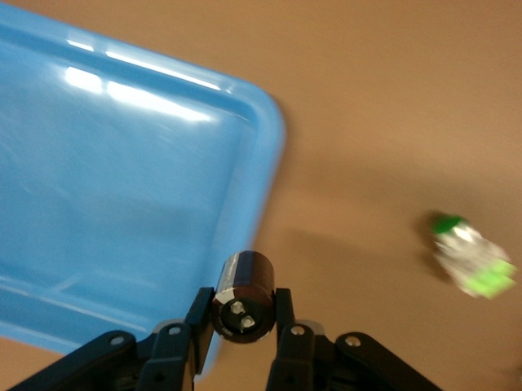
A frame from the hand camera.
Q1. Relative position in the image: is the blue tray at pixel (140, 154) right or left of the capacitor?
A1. left

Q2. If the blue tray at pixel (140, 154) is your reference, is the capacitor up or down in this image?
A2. down

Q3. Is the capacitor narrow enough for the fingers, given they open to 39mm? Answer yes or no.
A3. yes

